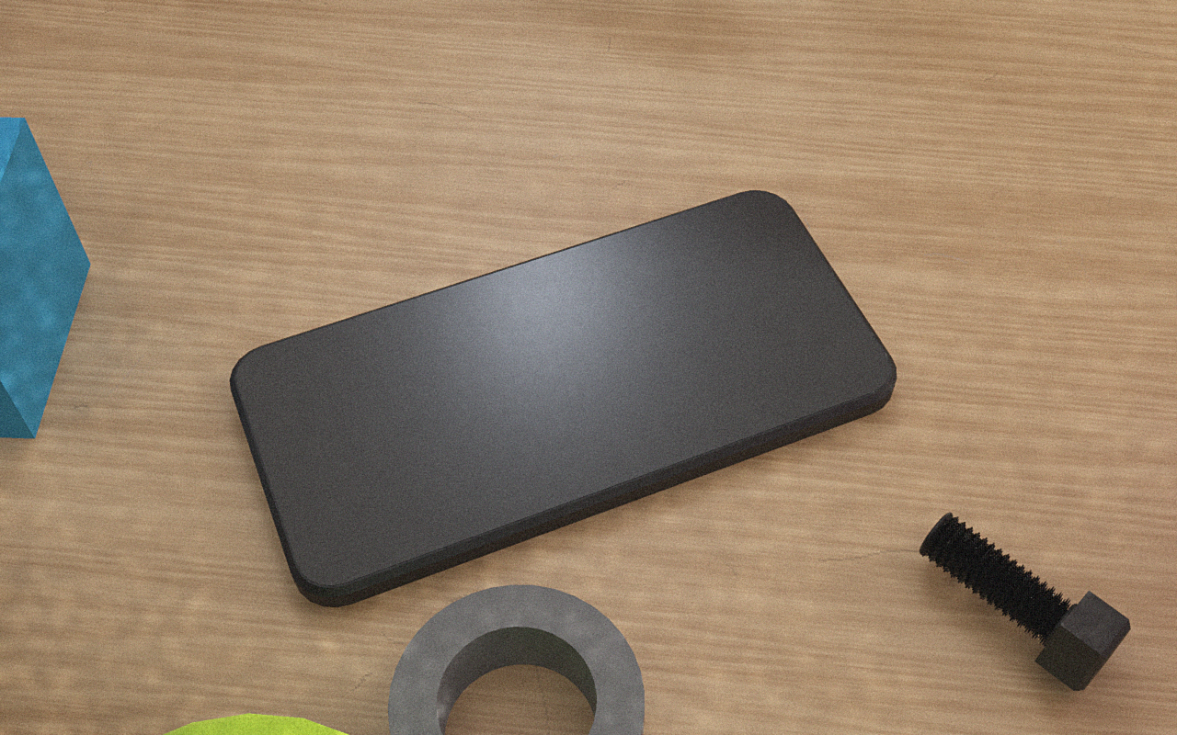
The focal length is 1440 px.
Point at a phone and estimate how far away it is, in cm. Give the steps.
Position in the image: (551, 392)
Edge pixels: (263, 489), (849, 294)
Span in the image = √((849 - 263)² + (489 - 294)²) = 618 px
True span ≈ 15.0 cm
Distance from the camera = focal length · true span / span in the image = 1440 · 15.0 / 618 = 35.0 cm
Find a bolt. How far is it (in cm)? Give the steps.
Position in the image: (1031, 603)
Edge pixels: (932, 528), (1107, 659)
Span in the image = √((1107 - 932)² + (659 - 528)²) = 219 px
True span ≈ 4.5 cm
Distance from the camera = focal length · true span / span in the image = 1440 · 4.5 / 219 = 29.6 cm
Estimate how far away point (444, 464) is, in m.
0.33
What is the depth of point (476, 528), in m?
0.32
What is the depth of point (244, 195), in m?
0.39
